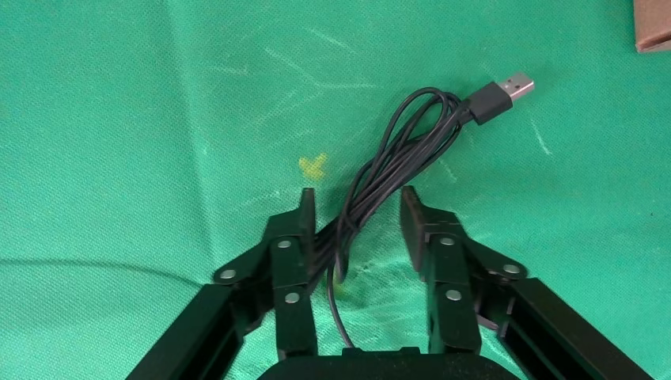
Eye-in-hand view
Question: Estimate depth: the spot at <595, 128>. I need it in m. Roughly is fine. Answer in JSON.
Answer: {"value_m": 0.18}

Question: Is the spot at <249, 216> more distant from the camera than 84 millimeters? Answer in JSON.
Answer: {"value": true}

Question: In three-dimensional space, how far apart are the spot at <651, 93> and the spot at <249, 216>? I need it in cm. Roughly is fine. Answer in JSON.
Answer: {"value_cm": 22}

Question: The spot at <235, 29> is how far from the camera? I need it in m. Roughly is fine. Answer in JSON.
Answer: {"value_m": 0.15}

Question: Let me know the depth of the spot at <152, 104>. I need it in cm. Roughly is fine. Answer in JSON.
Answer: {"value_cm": 15}

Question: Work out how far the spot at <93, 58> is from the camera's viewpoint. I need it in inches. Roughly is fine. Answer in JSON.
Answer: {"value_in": 6}

